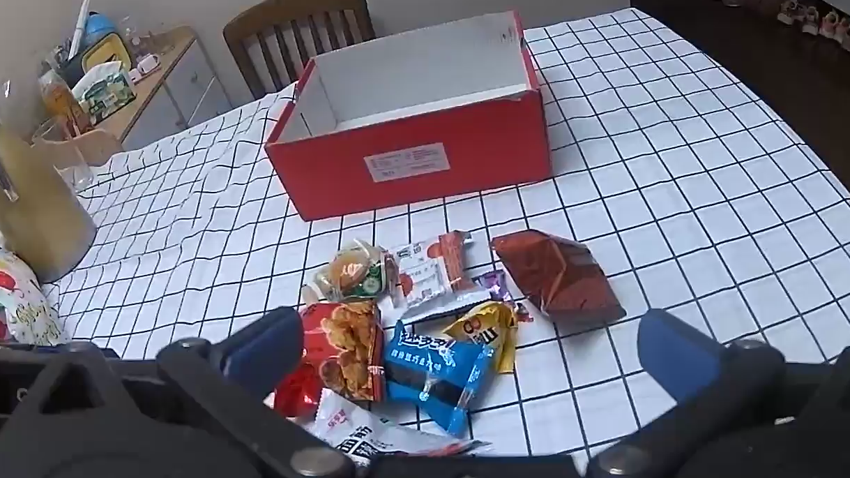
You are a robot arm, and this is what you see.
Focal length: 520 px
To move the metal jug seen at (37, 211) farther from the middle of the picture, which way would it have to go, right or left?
Left.
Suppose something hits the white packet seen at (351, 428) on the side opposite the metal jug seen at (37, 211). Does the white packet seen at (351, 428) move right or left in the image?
Left.
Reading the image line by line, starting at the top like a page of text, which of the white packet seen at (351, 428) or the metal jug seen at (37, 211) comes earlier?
The metal jug.
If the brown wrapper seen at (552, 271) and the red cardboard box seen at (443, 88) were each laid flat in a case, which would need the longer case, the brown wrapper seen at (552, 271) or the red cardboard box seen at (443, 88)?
The red cardboard box.
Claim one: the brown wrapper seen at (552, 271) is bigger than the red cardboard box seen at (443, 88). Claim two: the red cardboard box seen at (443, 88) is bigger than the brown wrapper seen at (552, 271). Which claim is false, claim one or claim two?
Claim one.
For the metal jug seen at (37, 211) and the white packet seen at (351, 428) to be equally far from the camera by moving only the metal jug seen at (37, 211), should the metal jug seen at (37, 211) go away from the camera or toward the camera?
Toward the camera.
